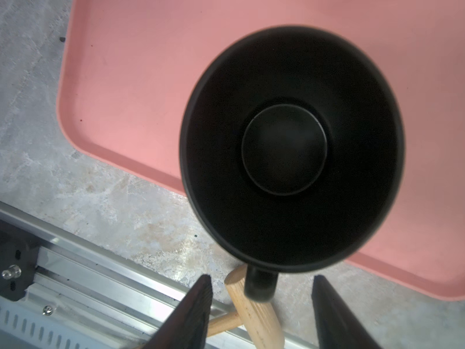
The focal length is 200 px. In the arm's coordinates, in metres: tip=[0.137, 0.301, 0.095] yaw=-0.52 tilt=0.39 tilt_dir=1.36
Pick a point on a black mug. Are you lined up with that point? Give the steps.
Black mug: pixel (284, 151)
Going straight down, the gripper lands at: (259, 283)
Offset right in the picture ≈ 0.011 m
Offset up in the picture ≈ 0.061 m
Picture right, in the arm's axes = (cos(yaw), sin(yaw)) = (cos(-0.52), sin(-0.52)) = (0.868, -0.497)
Picture up, in the arm's axes = (-sin(yaw), cos(yaw)) = (0.497, 0.868)
Move = offset right * picture right + offset up * picture up = 0.011 * (0.868, -0.497) + 0.061 * (0.497, 0.868) = (0.040, 0.047) m
Goal = tip + move = (0.137, 0.301) + (0.040, 0.047) = (0.177, 0.348) m
Distance to move = sqrt(0.040^2 + 0.047^2) = 0.062 m
Lined up (within 0.02 m)? 0.062 >= 0.02, so no
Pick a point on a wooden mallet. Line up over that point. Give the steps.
Wooden mallet: pixel (254, 314)
Going straight down, the gripper lands at: (259, 283)
Offset right in the picture ≈ -0.011 m
Offset up in the picture ≈ -0.063 m
Picture right, in the arm's axes = (cos(yaw), sin(yaw)) = (cos(-0.52), sin(-0.52)) = (0.868, -0.497)
Picture up, in the arm's axes = (-sin(yaw), cos(yaw)) = (0.497, 0.868)
Move = offset right * picture right + offset up * picture up = -0.011 * (0.868, -0.497) + (-0.063) * (0.497, 0.868) = (-0.041, -0.049) m
Goal = tip + move = (0.137, 0.301) + (-0.041, -0.049) = (0.096, 0.252) m
Distance to move = sqrt((-0.041)^2 + (-0.049)^2) = 0.064 m
Lined up before moving (within 0.02 m)? 0.064 >= 0.02, so no
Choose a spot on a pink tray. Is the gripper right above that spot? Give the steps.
Pink tray: pixel (133, 76)
Going straight down, the gripper lands at: (259, 283)
Offset right in the picture ≈ -0.118 m
Offset up in the picture ≈ 0.122 m
Picture right, in the arm's axes = (cos(yaw), sin(yaw)) = (cos(-0.52), sin(-0.52)) = (0.868, -0.497)
Picture up, in the arm's axes = (-sin(yaw), cos(yaw)) = (0.497, 0.868)
Move = offset right * picture right + offset up * picture up = -0.118 * (0.868, -0.497) + 0.122 * (0.497, 0.868) = (-0.042, 0.165) m
Goal = tip + move = (0.137, 0.301) + (-0.042, 0.165) = (0.095, 0.466) m
Distance to move = sqrt((-0.042)^2 + 0.165^2) = 0.170 m
Lined up (within 0.02 m)? 0.170 >= 0.02, so no
